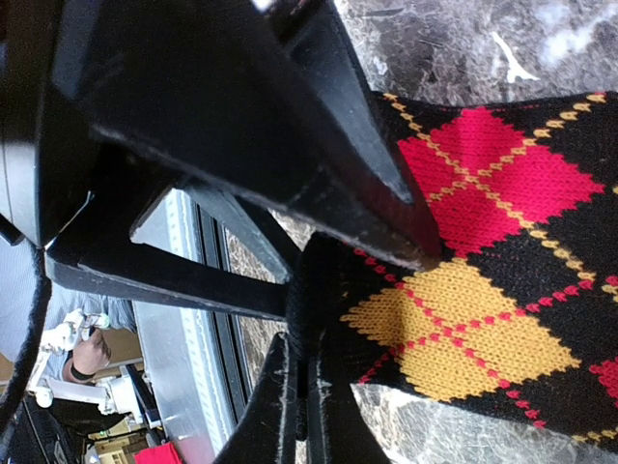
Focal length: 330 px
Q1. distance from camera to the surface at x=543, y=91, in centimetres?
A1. The depth is 6.0 centimetres.

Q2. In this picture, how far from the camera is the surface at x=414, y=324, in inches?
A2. About 3.3 inches.

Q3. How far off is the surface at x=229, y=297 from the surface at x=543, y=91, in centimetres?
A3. roughly 9.5 centimetres

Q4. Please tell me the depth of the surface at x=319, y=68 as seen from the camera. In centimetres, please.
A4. Depth: 6.7 centimetres.

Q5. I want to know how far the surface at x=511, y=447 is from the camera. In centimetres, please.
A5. 7.1 centimetres or so.

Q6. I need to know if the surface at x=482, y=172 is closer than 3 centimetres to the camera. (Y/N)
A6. N

